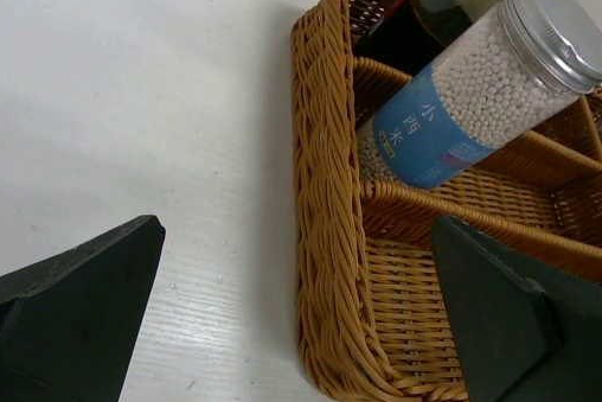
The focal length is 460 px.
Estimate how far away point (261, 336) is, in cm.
23.4
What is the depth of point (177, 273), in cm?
22.7
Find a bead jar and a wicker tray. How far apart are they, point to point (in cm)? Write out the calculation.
Bead jar: at (535, 52), depth ≈ 19.3 cm
Wicker tray: at (377, 346), depth ≈ 19.0 cm
Difference in the image plane ≈ 14.0 cm
Depth difference = 19.3 - 19.0 = 0.3 cm
Total distance = √(difference in the image plane² + depth difference²) = √(14.0² + 0.3²) = 14.0 cm
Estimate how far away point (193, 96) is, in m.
0.28
